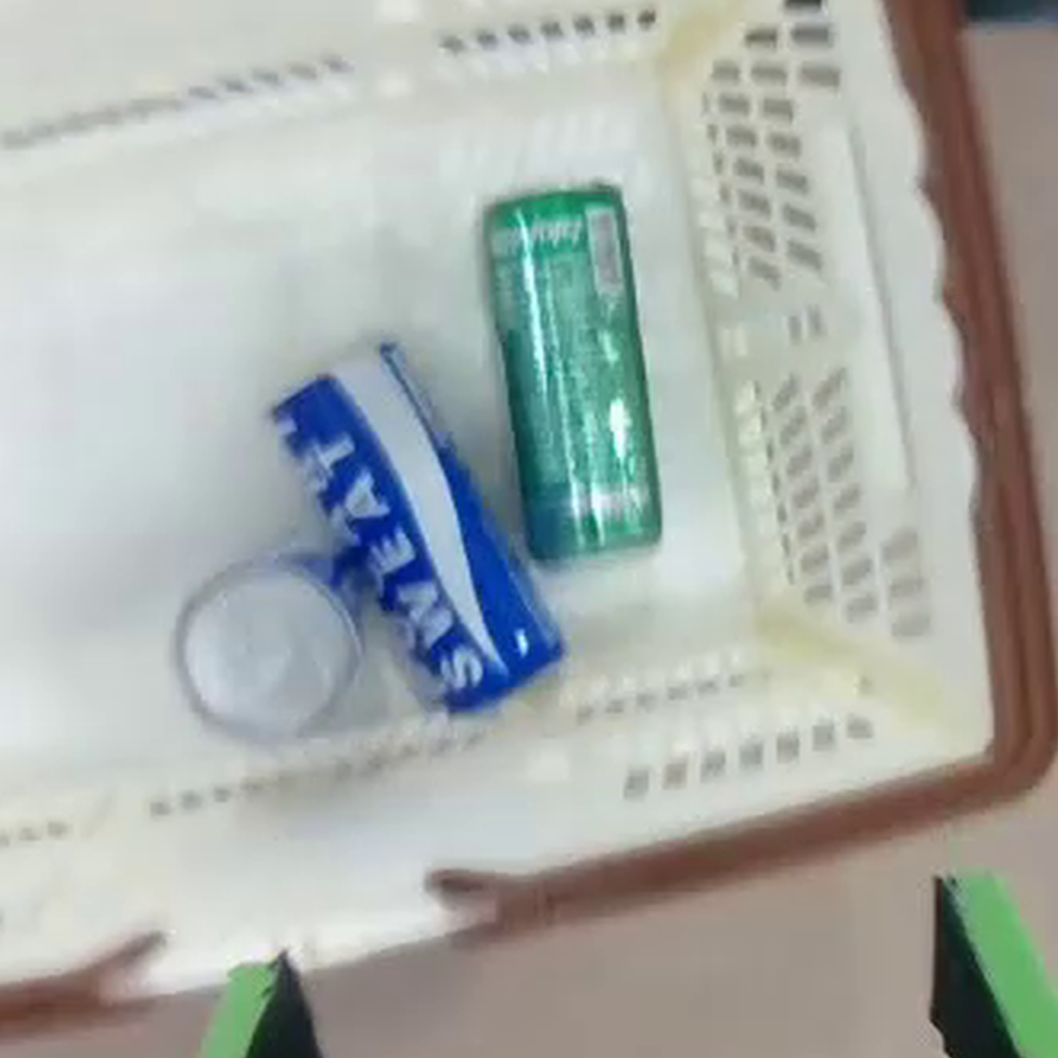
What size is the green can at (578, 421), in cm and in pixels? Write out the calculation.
Physical size ≈ 13.0 cm
Edges: (550, 194), (596, 555)
Apparent size = √((596 − 550)² + (555 − 194)²) = 364 px
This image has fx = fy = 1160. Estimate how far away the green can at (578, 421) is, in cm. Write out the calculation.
Distance = focal length × physical size / apparent size = 1160 × 13.0 / 364 = 41.4 cm
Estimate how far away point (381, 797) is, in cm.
35.4
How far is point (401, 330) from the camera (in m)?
0.42
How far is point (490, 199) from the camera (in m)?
0.42
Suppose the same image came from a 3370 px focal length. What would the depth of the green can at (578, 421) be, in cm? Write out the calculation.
Distance = focal length × physical size / apparent size = 3370 × 13.0 / 364 = 120.4 cm
